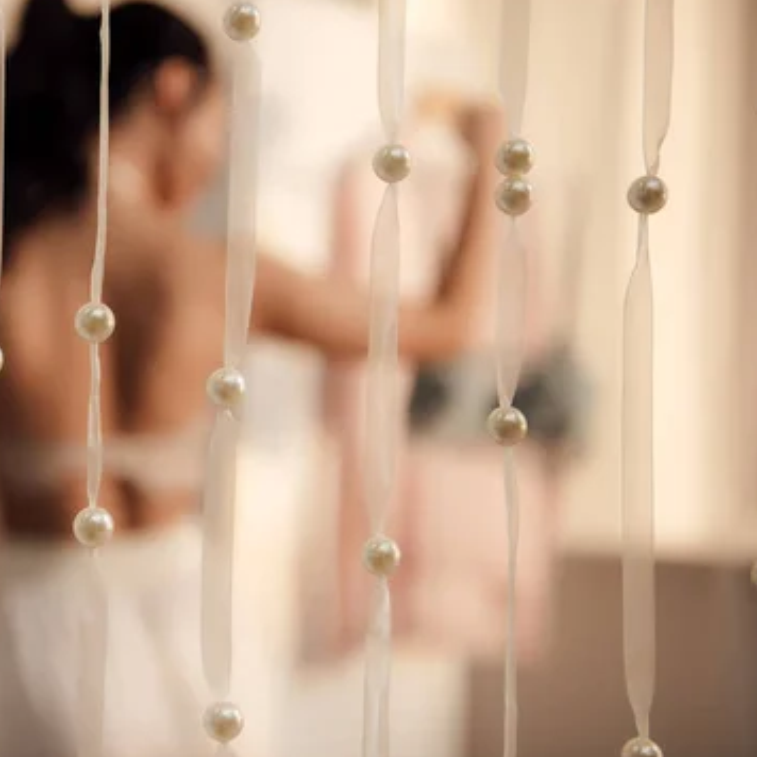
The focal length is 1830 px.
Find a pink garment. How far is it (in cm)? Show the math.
Location: (434, 468)
Endpoints: (409, 141), (460, 651)
Size in the image = sqrt((460 - 409)^2 + (651 - 141)^2) = 513 px
Actual size ≈ 60.0 cm
Depth = focal length * actual size / size in the image = 1830 * 60.0 / 513 = 214.0 cm
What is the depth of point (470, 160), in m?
2.18
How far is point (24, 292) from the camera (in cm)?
214.1
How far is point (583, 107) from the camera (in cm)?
217.0
